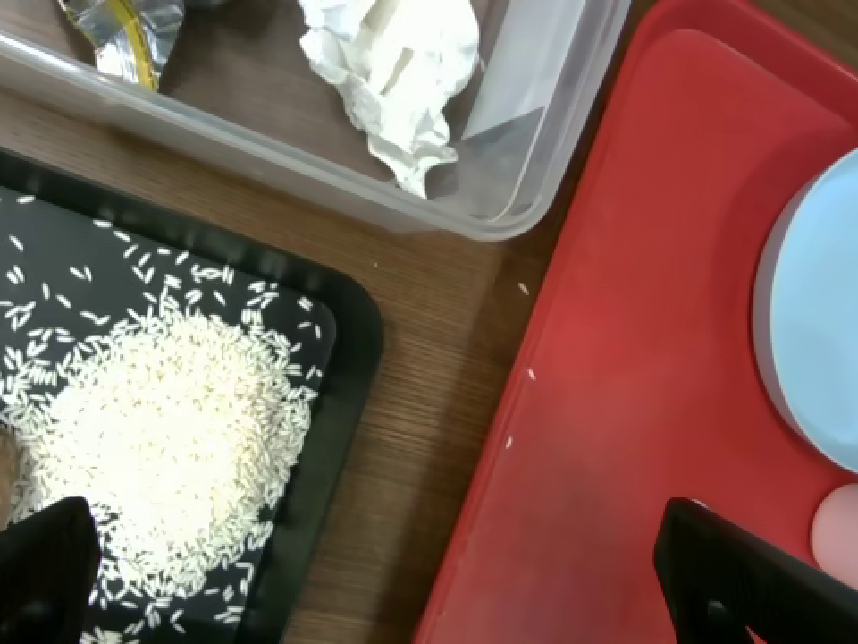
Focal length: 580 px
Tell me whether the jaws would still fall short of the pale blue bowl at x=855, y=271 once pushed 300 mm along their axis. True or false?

False

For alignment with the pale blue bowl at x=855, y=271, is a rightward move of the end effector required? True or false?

True

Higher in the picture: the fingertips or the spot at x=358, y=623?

The fingertips

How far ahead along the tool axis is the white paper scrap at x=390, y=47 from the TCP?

171 mm

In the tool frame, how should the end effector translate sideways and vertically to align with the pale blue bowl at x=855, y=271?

268 mm to the right, 44 mm down

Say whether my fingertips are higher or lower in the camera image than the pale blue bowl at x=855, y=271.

Lower

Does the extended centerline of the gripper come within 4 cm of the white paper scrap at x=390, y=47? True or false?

False

